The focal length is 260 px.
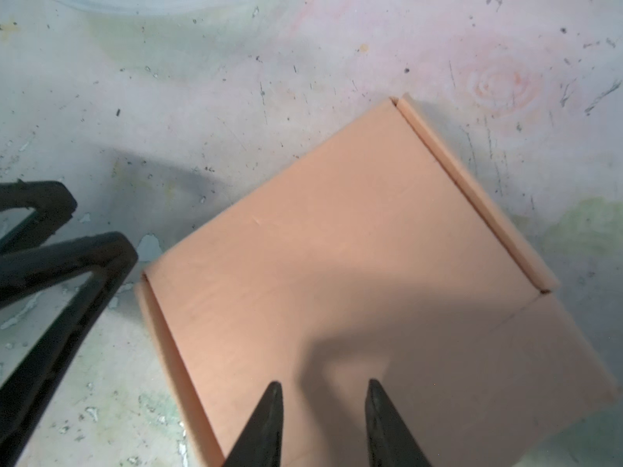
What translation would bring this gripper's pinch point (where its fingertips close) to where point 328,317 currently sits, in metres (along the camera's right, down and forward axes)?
(0.005, -0.021, 0.017)

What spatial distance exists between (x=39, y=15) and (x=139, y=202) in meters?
0.189

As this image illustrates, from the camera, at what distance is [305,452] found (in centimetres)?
10.1

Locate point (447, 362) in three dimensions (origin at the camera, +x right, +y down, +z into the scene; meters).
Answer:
(0.053, 0.047, 0.098)

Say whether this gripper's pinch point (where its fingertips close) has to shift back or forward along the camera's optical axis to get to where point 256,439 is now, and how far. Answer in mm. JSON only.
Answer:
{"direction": "back", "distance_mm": 26}

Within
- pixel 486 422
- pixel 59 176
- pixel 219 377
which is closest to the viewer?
pixel 486 422

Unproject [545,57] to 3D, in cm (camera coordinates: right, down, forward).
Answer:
(14.4, -10.1, 16.1)

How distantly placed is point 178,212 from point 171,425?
121mm

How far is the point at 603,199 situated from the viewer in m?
0.140

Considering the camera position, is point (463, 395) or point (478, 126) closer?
point (463, 395)

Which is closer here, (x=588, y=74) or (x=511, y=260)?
(x=511, y=260)

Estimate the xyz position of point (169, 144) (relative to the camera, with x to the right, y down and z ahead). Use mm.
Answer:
(-98, -58, 190)

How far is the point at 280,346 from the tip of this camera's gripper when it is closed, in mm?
26

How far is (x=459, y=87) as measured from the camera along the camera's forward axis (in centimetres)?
16.5

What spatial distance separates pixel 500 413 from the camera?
0.092 m

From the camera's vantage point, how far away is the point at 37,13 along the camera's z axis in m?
0.234

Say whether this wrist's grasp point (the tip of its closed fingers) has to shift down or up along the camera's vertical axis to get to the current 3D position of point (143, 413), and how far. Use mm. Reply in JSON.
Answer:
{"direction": "down", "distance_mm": 47}

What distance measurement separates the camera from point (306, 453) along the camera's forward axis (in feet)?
0.331

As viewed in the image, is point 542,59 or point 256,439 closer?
point 256,439

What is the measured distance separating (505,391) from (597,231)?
11.0 cm

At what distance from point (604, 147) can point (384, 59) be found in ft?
0.449

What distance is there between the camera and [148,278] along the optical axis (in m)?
0.127

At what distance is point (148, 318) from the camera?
0.124 metres

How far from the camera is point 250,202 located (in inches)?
4.99

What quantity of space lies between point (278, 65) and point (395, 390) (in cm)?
19.6

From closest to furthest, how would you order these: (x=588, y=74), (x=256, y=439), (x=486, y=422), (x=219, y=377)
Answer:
(x=256, y=439) < (x=486, y=422) < (x=219, y=377) < (x=588, y=74)

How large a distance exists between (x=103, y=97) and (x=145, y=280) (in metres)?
0.160
